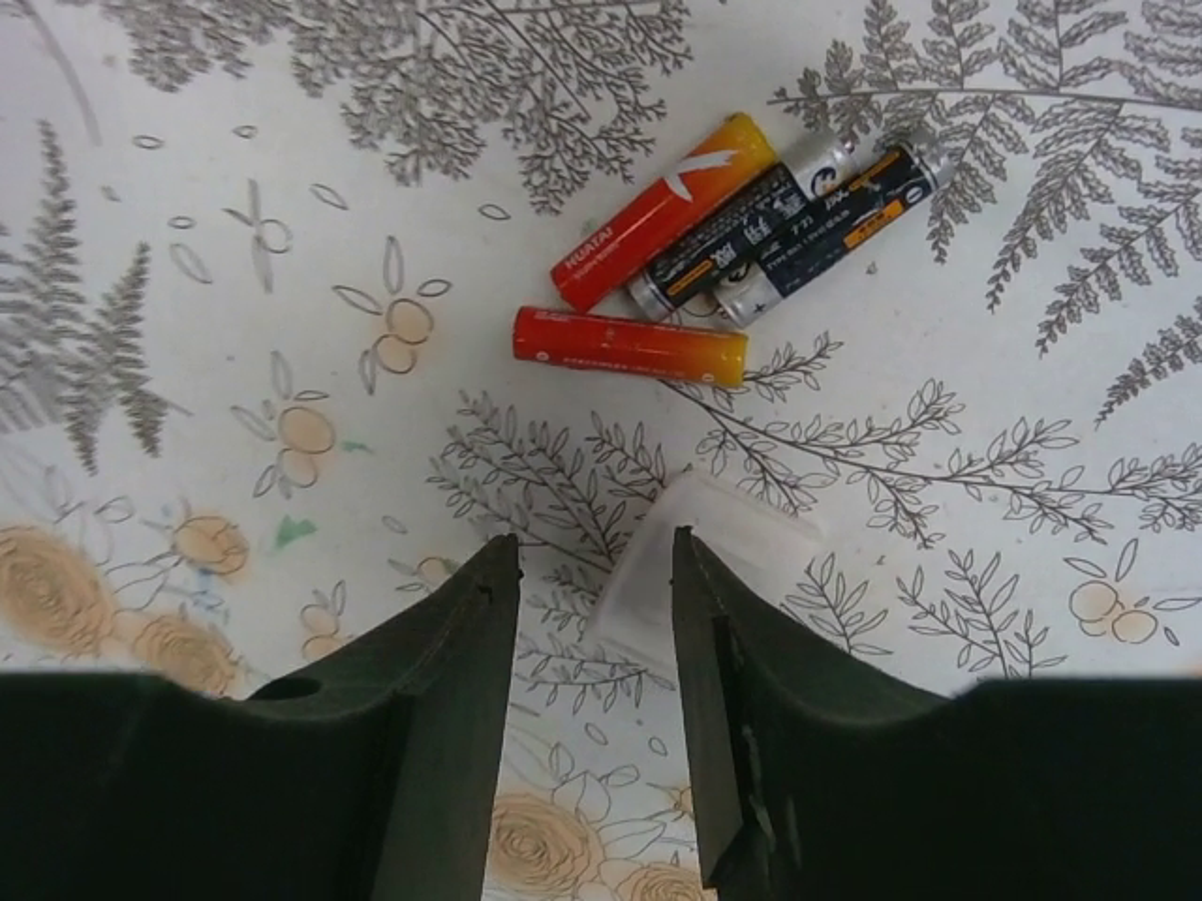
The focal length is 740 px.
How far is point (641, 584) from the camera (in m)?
0.16
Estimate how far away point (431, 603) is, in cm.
10.7
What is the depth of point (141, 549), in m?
0.18
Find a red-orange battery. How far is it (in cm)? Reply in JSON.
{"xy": [560, 338], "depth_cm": 13.6}
